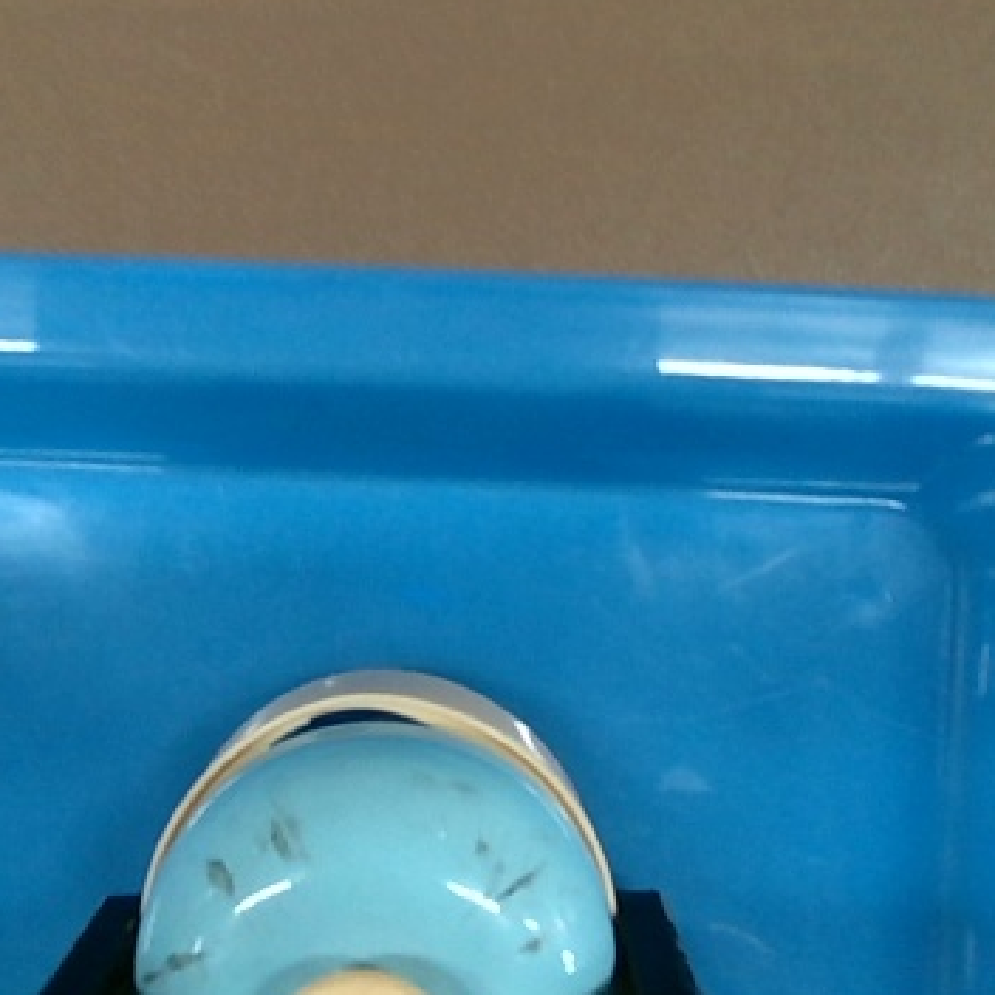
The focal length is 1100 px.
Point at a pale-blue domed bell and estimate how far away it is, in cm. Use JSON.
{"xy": [380, 945], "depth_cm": 11.7}
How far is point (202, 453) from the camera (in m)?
0.157
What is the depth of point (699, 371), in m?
0.129
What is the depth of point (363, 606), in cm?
16.1
